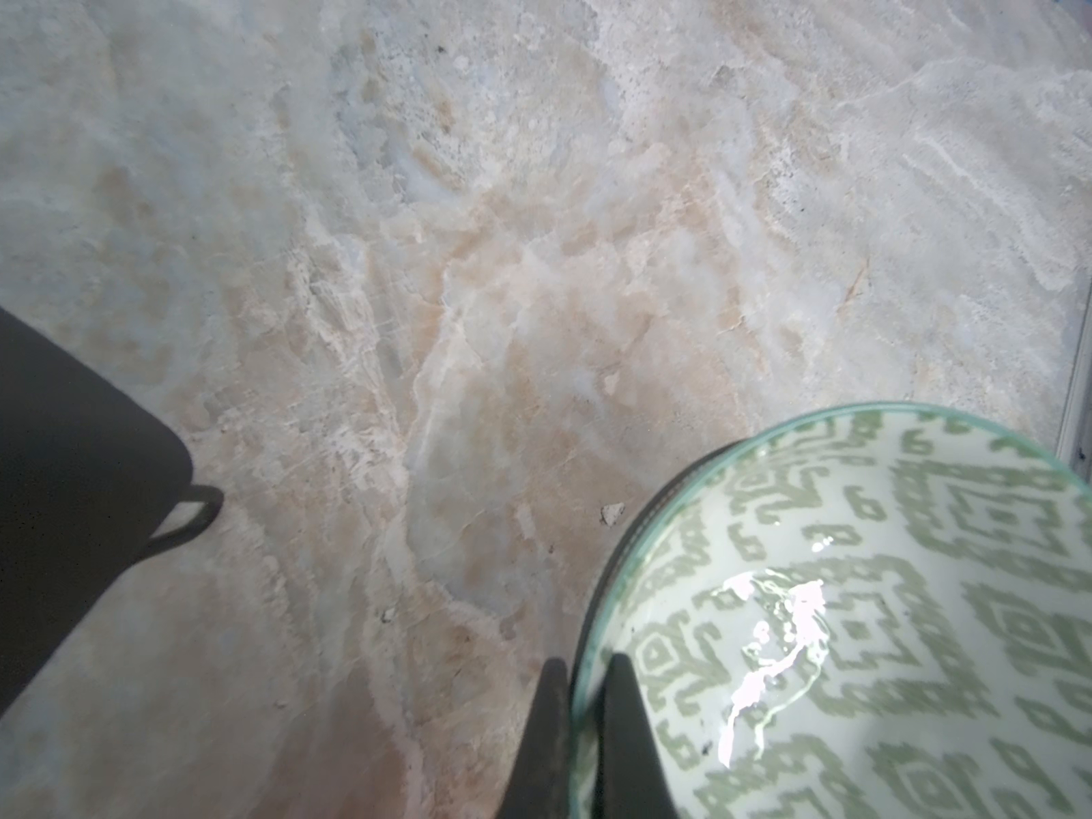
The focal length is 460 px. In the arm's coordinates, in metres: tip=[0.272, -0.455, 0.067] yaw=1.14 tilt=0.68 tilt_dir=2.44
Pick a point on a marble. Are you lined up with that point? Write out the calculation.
Marble: pixel (463, 257)
Where the gripper would land, going straight down: (540, 623)
Error right in the image ≈ -0.028 m
Error up in the image ≈ 0.113 m
Image right, in the arm's axes = (cos(yaw), sin(yaw)) = (cos(1.14), sin(1.14)) = (0.418, 0.909)
Image up, in the arm's axes = (-sin(yaw), cos(yaw)) = (-0.909, 0.418)
Move = error right × image right + error up × image up = -0.028 × (0.418, 0.909) + 0.113 × (-0.909, 0.418) = (-0.114, 0.022) m
Target = tip + move = (0.272, -0.455) + (-0.114, 0.022) = (0.158, -0.433) m
Distance to move = √((-0.114)² + 0.022²) = 0.116 m
Lined up (within 0.02 m)? 0.116 ≥ 0.02, so no
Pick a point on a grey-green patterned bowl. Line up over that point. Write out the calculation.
Grey-green patterned bowl: pixel (877, 607)
Where the gripper would land, going straight down: (540, 623)
Error right in the image ≈ 0.087 m
Error up in the image ≈ 0.008 m
Image right, in the arm's axes = (cos(yaw), sin(yaw)) = (cos(1.14), sin(1.14)) = (0.418, 0.909)
Image up, in the arm's axes = (-sin(yaw), cos(yaw)) = (-0.909, 0.418)
Move = error right × image right + error up × image up = 0.087 × (0.418, 0.909) + 0.008 × (-0.909, 0.418) = (0.029, 0.082) m
Target = tip + move = (0.272, -0.455) + (0.029, 0.082) = (0.301, -0.373) m
Distance to move = √(0.029² + 0.082²) = 0.087 m
Lined up before moving (within 0.02 m)? 0.087 ≥ 0.02, so no
